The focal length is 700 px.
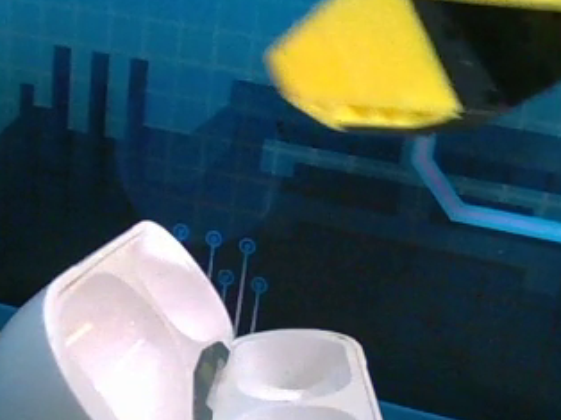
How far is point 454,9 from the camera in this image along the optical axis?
0.744 feet

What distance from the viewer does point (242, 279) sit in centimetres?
72.7

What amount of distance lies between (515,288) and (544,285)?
1.02 inches

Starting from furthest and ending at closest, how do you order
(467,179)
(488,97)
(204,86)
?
(204,86), (467,179), (488,97)

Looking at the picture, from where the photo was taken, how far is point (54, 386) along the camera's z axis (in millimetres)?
67

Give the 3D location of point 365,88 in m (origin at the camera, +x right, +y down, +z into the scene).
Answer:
(0.025, -0.036, 0.210)

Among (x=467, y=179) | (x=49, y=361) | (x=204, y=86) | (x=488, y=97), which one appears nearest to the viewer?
(x=49, y=361)

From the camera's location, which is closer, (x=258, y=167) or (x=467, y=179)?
(x=467, y=179)

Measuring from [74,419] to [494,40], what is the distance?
0.197 metres

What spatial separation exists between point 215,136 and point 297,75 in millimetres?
500

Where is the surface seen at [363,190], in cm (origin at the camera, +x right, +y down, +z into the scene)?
(8.0, -1.9, 67.2)

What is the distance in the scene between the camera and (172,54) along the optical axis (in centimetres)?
68.6

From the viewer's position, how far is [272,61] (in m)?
0.202

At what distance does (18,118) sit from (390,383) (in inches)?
18.98

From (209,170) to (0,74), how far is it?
25.0 cm

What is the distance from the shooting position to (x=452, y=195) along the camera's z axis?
0.652 m

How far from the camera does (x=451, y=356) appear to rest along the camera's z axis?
69.0 centimetres

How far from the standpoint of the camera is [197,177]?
71.2 centimetres

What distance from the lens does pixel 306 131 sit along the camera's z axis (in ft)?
2.205

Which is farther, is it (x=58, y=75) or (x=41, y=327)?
(x=58, y=75)

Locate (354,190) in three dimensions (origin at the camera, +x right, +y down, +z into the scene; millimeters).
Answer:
(72, -19, 674)

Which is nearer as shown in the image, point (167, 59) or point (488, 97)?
point (488, 97)

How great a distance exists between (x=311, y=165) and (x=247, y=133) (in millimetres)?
71
